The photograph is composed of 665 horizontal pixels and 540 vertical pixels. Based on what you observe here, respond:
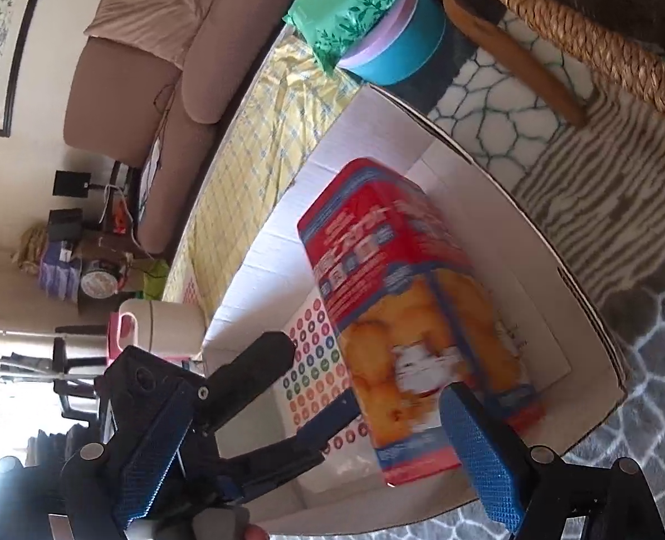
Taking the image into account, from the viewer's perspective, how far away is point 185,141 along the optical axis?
3.248 feet

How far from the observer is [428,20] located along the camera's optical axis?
212 millimetres

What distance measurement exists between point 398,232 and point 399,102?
6.8 centimetres

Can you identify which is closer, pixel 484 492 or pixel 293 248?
pixel 484 492

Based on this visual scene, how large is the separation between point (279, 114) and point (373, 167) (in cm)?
27.3

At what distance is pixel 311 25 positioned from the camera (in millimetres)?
222

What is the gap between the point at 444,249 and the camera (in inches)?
6.75

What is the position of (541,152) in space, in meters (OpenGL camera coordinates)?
(0.122, 0.070, -0.166)

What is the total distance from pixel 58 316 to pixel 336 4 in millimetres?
2279

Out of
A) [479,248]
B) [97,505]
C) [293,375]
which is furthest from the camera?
[293,375]

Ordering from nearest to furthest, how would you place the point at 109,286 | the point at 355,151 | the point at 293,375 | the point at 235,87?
the point at 355,151
the point at 293,375
the point at 235,87
the point at 109,286

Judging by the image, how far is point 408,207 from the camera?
0.594 feet

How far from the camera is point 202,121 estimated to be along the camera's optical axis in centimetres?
95.8

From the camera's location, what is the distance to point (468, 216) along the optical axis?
0.198 m

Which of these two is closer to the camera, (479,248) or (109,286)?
(479,248)

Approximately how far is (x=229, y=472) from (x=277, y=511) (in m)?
0.122

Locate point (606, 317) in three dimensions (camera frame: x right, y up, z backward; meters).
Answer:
(0.139, -0.022, -0.131)

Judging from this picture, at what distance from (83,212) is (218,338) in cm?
199.3

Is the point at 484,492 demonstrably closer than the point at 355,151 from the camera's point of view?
Yes

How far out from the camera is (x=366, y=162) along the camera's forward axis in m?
0.192

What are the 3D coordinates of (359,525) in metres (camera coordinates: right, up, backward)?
(0.017, -0.137, -0.147)

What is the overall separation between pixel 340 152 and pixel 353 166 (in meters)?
0.028

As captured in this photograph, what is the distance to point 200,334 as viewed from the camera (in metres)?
0.521
